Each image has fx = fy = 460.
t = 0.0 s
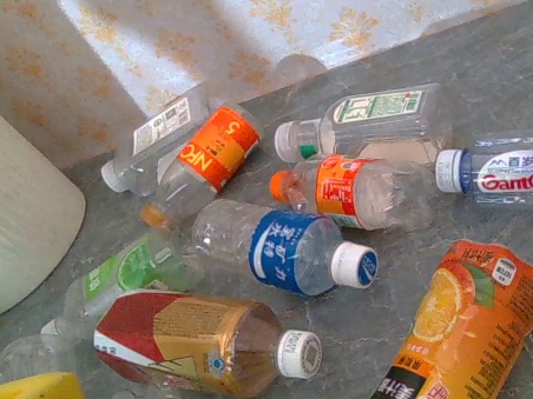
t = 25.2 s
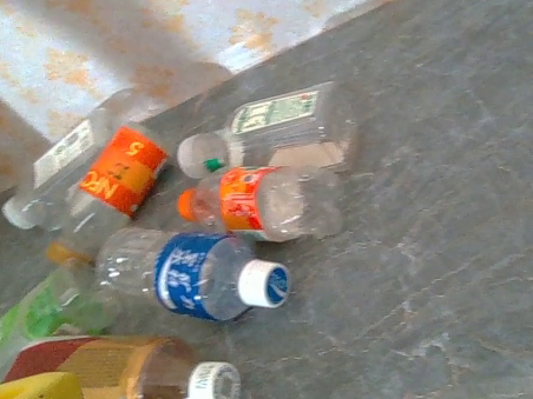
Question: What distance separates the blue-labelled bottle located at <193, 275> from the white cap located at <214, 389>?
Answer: 7.5 centimeters.

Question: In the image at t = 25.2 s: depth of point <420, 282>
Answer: 28.9 centimeters.

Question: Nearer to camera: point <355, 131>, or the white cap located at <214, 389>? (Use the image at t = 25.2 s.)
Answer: The white cap located at <214, 389>.

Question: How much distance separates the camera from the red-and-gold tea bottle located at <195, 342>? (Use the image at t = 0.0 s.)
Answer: 31.3 centimeters.

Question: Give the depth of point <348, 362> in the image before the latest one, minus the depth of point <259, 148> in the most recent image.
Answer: -5.9 centimeters.

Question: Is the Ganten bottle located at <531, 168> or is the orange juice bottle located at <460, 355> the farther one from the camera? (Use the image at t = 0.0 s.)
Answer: The Ganten bottle.

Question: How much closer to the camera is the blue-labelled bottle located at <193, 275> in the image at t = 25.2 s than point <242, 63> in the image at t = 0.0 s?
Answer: 28.1 centimeters.

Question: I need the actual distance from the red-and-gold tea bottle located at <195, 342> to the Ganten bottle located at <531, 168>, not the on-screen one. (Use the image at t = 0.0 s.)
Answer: 24.8 centimeters.

